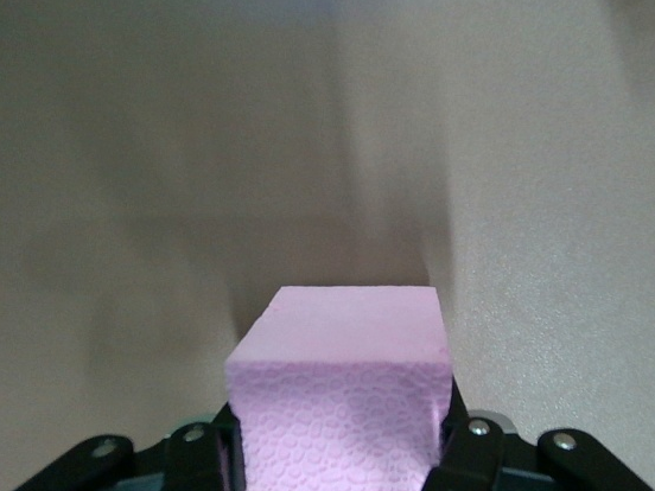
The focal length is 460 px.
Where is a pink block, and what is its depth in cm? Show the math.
Location: (339, 375)
Edge pixels: (229, 393), (450, 393)
Span in pixels = 450 - 229 = 221 px
Real span: about 5.6 cm
Depth = focal length * real span / span in pixels = 460 * 5.6 / 221 = 11.7 cm
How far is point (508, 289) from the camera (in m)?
0.179
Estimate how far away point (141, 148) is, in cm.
17.9
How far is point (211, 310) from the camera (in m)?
0.185
